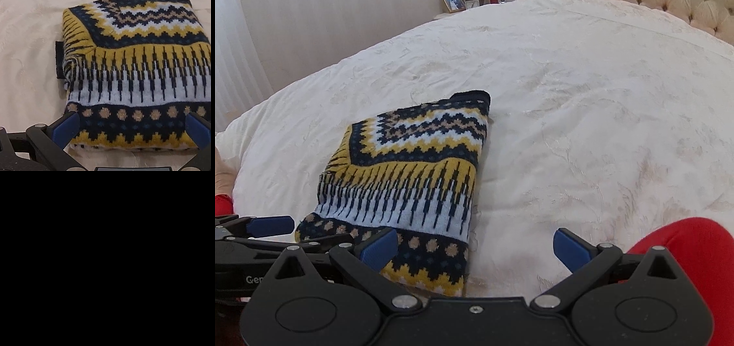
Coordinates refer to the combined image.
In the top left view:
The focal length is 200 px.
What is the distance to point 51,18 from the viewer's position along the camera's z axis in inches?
11.25

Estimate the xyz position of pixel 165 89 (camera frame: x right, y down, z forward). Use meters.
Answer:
(0.063, 0.004, 0.196)

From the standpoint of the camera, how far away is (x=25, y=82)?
0.717ft

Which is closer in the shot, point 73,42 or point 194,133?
point 194,133

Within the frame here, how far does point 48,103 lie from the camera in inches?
8.22

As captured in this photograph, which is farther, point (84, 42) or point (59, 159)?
point (84, 42)

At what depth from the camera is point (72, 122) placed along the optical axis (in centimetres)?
12.8

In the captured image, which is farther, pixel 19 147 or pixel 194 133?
pixel 194 133

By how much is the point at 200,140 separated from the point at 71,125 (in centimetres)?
8.2

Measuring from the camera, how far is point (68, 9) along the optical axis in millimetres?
282

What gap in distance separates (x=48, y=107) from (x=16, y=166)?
0.145 meters

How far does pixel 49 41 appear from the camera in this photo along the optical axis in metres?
0.259

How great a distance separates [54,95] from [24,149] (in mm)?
127

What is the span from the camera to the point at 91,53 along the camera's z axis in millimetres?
226

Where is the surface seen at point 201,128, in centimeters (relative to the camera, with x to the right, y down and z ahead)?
(5.6, 2.7, 10.4)

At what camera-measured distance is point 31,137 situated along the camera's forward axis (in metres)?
0.088

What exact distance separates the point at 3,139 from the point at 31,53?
0.180 m
